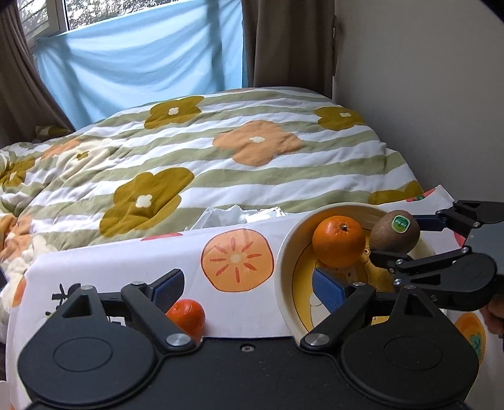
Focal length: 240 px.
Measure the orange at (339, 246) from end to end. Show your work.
Real span ≈ 5.5 cm
Edge pixels: (339, 215), (339, 268)
Span in pixels = 268 − 215 = 53 px
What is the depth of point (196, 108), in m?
0.938
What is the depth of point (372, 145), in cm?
68.6
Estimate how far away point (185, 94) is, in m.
1.283
